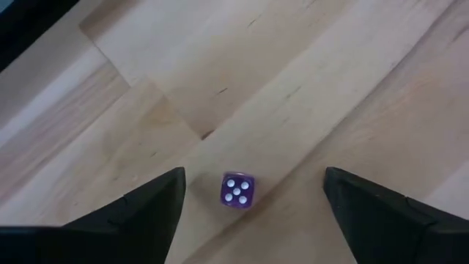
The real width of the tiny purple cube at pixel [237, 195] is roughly 1.4 cm.
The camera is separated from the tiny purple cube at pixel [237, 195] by 9.6 cm.
